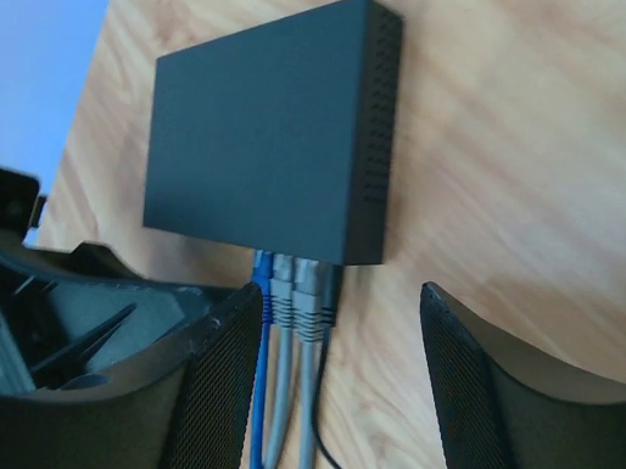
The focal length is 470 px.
Is the unheld switch at 260,134 more than 0.042 metres wide, edge to edge? (Y/N) Answer: Y
What's the camera depth reading for the unheld switch at 260,134? Answer in meters. Leave out the unit. Answer: 0.204
